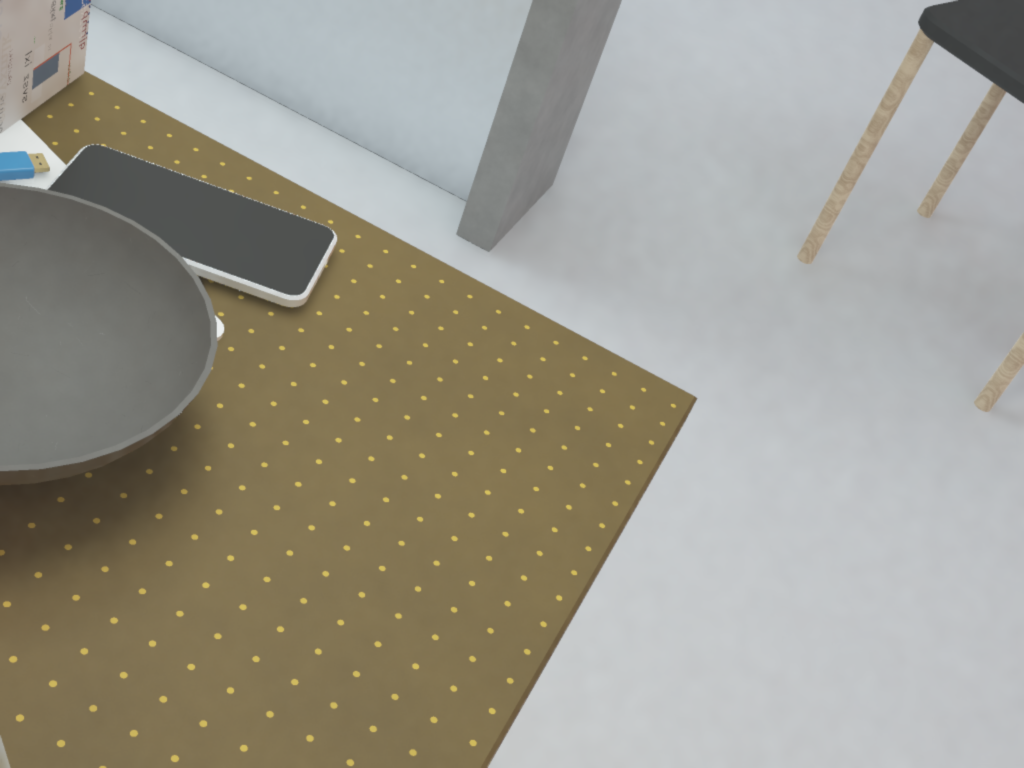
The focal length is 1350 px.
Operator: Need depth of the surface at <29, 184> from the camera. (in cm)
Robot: 75.0 centimetres
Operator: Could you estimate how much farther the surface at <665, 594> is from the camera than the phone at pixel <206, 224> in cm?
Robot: 85.5 centimetres
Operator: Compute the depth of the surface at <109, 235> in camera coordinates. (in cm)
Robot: 67.9 centimetres
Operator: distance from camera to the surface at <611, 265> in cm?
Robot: 208.3 centimetres
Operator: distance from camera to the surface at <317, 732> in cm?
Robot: 55.5 centimetres
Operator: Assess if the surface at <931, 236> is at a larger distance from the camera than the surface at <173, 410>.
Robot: Yep
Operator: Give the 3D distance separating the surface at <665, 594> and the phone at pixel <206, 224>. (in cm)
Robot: 98.7 centimetres
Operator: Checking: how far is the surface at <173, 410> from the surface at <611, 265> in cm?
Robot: 151.9 centimetres
